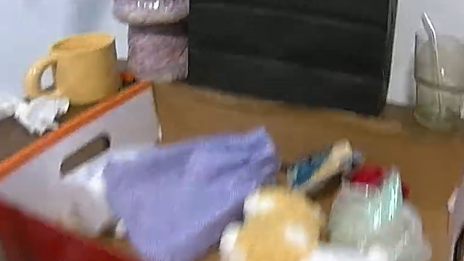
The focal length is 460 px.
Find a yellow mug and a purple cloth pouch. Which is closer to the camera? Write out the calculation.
Yellow mug: at (81, 70), depth ≈ 58.2 cm
Purple cloth pouch: at (185, 193), depth ≈ 35.7 cm
Comparison: 35.7 < 58.2
Closer to the camera: purple cloth pouch
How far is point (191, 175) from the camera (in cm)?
36.5
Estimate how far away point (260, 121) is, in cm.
43.4
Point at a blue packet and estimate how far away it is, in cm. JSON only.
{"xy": [321, 165], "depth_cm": 38.8}
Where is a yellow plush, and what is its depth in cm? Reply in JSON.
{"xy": [271, 242], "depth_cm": 26.9}
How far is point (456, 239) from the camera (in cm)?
30.9
